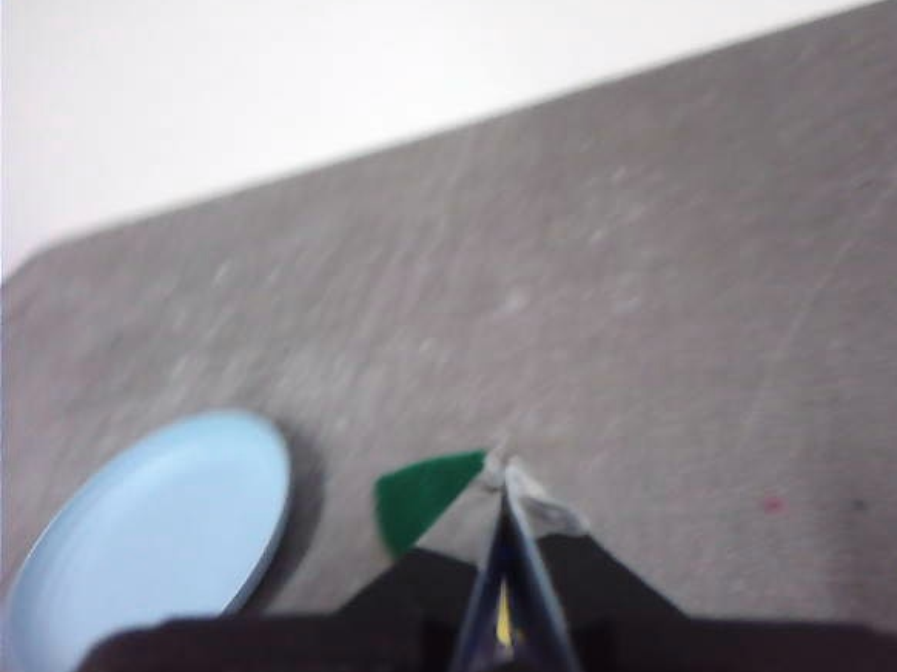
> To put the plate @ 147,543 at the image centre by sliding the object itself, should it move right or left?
right
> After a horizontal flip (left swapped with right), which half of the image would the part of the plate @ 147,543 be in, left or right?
right
